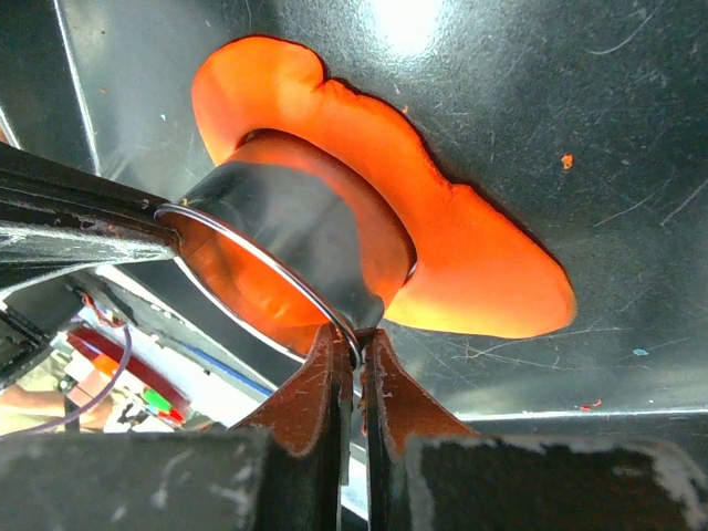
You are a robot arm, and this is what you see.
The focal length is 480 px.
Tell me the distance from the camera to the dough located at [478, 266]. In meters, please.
About 0.123 m.
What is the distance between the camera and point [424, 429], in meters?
About 0.073 m.
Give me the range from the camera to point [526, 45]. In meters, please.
About 0.076 m.
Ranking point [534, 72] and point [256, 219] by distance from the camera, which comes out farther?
Point [256, 219].
